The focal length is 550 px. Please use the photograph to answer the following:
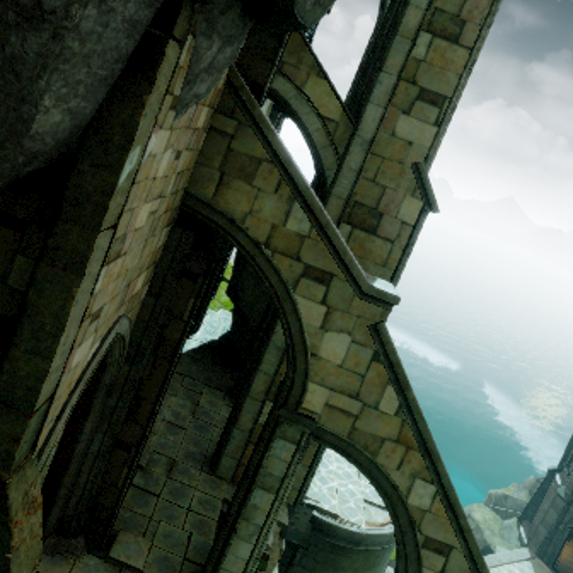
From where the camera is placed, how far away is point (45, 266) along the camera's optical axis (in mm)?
6501

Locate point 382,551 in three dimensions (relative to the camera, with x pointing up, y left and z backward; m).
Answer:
(-7.73, -2.86, -18.16)

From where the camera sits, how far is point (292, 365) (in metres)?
11.1

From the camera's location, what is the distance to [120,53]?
565 cm

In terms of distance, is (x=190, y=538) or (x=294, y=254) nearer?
(x=294, y=254)

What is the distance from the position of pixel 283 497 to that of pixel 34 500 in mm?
5346

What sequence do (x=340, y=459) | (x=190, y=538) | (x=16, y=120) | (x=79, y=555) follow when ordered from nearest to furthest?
(x=16, y=120) → (x=79, y=555) → (x=190, y=538) → (x=340, y=459)

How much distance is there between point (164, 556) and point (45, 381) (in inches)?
306

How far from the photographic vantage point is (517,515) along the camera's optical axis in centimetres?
4045

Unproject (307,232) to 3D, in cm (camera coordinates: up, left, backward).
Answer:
(107, -40, -1037)

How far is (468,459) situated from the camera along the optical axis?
79.8 meters

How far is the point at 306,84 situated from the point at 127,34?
876cm

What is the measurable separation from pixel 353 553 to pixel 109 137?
15255 millimetres

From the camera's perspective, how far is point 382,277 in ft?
48.8

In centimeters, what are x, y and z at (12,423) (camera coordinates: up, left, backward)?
(-162, 335, -700)

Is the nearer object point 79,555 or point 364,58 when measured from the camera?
point 79,555

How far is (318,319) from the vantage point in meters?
10.8

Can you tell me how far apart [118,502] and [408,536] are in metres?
5.93

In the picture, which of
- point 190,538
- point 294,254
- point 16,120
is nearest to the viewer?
point 16,120

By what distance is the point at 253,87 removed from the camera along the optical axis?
9895 millimetres

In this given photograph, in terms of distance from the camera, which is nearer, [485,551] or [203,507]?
[203,507]

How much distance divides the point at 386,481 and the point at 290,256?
4.89 metres

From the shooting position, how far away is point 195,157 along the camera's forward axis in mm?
9862
